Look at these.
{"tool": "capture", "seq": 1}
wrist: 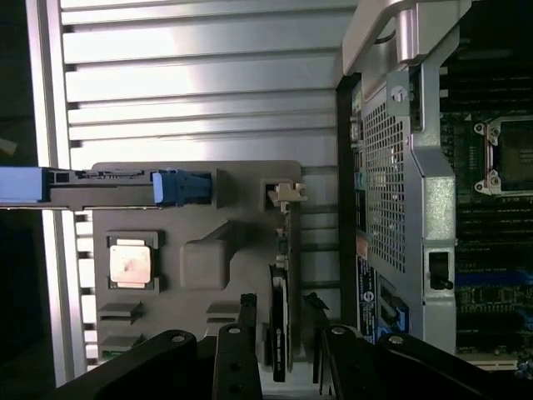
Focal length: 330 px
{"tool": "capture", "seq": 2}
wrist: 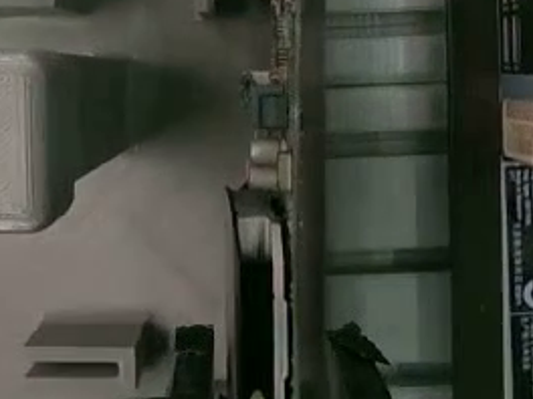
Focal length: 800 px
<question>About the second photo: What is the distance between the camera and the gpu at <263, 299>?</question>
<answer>Close to 189 mm.</answer>
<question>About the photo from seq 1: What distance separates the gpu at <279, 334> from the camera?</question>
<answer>Roughly 265 mm from the viewpoint.</answer>
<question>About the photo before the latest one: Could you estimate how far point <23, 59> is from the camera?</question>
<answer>Depth: 1115 mm.</answer>
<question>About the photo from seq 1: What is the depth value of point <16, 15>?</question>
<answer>I'd say 1116 mm.</answer>
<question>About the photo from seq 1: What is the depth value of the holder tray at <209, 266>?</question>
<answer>The depth is 200 mm.</answer>
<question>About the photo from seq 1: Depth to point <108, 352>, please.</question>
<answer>It's roughly 328 mm from the lens.</answer>
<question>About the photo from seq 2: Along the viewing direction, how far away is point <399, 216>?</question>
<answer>Estimated at 269 mm.</answer>
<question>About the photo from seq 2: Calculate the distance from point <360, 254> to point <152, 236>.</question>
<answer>It's about 70 mm.</answer>
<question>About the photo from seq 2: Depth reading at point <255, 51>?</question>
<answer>It's roughly 254 mm from the lens.</answer>
